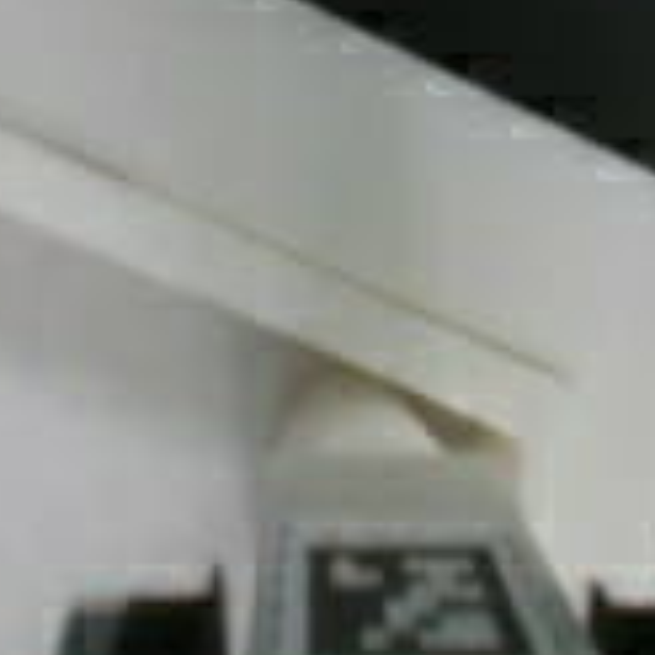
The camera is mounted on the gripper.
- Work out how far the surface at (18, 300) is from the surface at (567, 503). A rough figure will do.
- roughly 9 centimetres
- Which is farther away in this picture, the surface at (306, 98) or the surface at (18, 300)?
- the surface at (18, 300)
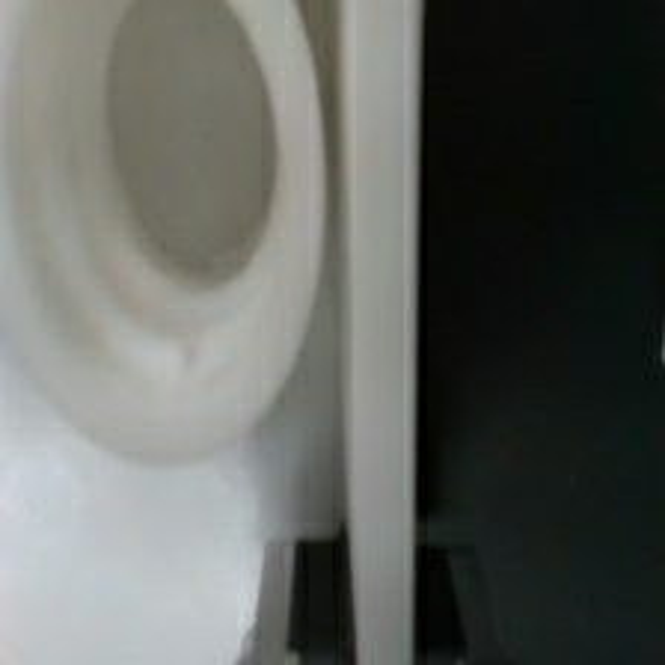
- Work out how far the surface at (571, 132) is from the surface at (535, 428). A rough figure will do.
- roughly 3 centimetres
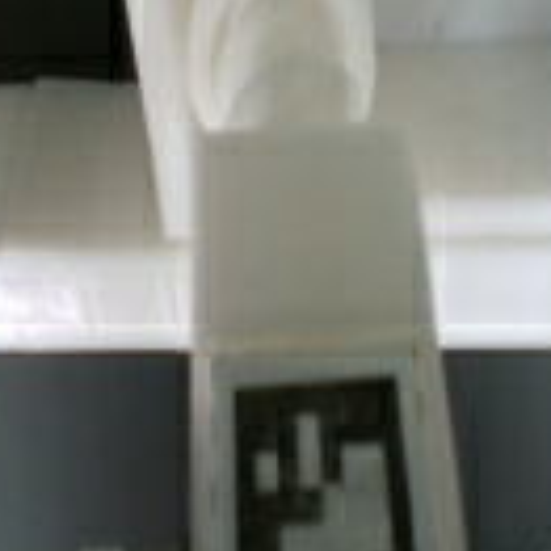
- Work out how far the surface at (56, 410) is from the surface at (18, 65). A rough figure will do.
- roughly 9 centimetres
